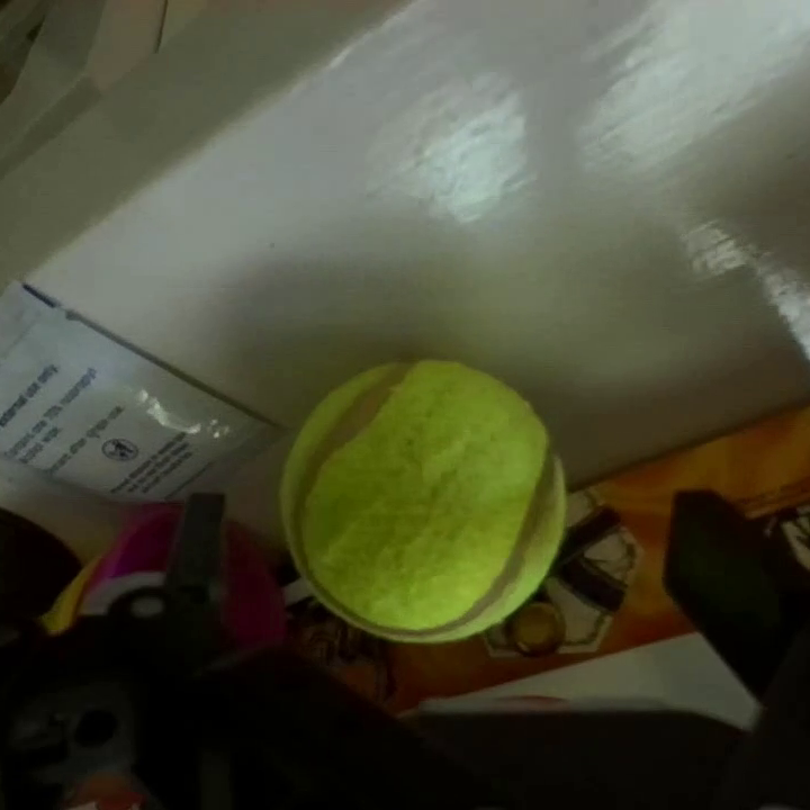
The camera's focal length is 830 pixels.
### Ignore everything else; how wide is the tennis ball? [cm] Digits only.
6.1

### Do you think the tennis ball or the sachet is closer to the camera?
tennis ball

